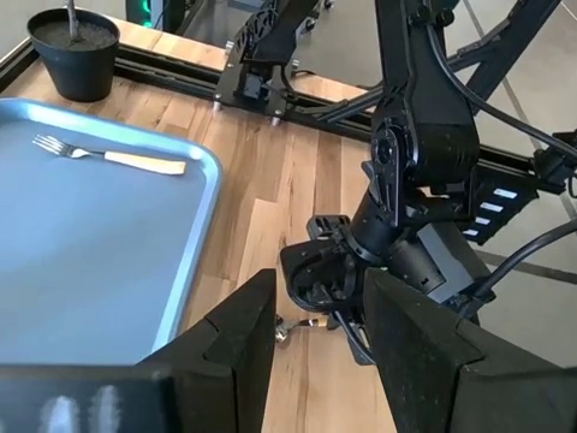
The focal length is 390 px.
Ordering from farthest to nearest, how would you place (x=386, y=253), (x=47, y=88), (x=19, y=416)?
(x=47, y=88) → (x=386, y=253) → (x=19, y=416)

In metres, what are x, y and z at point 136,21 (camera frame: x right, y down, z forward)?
(-0.820, -1.053, 2.094)

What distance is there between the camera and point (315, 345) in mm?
459

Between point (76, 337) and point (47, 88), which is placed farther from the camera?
point (47, 88)

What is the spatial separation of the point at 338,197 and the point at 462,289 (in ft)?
1.214

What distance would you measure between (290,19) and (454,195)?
14.78 inches

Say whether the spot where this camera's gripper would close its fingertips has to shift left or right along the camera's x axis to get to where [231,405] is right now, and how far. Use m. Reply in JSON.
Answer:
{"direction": "left", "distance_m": 0.019}

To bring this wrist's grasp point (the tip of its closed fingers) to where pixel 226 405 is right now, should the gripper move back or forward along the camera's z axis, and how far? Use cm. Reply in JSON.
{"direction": "back", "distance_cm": 5.6}

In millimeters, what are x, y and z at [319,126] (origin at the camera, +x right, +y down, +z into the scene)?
(57, -167, 727)

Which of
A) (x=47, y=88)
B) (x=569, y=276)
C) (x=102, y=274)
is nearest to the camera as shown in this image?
(x=102, y=274)

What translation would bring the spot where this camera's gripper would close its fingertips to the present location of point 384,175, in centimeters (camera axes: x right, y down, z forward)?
(6.4, -5.2, 19.2)

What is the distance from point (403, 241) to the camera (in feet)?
1.018

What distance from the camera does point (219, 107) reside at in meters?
0.697

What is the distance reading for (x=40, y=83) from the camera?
622 millimetres

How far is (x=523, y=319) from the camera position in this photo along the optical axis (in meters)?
1.825

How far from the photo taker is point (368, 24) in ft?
10.317

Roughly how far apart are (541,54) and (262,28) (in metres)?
4.141

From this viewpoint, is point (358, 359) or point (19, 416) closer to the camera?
point (19, 416)

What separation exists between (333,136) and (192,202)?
314 mm

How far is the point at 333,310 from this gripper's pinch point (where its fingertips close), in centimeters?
27.2

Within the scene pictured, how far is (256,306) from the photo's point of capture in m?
0.081

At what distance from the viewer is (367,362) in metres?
0.350

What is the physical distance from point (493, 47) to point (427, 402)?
0.663 metres

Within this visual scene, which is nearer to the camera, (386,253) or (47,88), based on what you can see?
(386,253)

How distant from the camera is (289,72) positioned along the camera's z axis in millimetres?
743

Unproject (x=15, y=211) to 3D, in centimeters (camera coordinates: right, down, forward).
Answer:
(-33.1, -0.7, 46.8)

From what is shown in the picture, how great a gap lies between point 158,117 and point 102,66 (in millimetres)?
106
